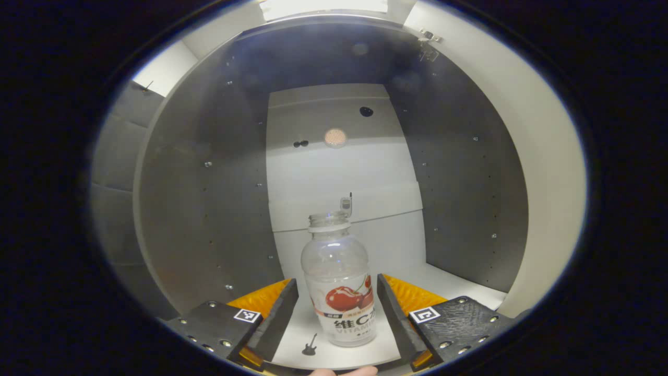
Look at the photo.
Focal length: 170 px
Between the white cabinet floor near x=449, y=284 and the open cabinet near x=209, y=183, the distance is 43 centimeters.
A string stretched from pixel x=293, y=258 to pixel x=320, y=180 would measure 21 centimeters.
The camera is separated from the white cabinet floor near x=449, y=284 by 21 centimeters.
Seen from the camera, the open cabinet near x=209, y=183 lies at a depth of 16 centimeters.
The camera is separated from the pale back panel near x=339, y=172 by 37 centimeters.
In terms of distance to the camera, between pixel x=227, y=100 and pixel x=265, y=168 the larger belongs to pixel x=265, y=168.
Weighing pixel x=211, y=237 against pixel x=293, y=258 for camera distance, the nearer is pixel x=211, y=237.
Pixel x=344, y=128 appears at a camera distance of 40 centimeters.
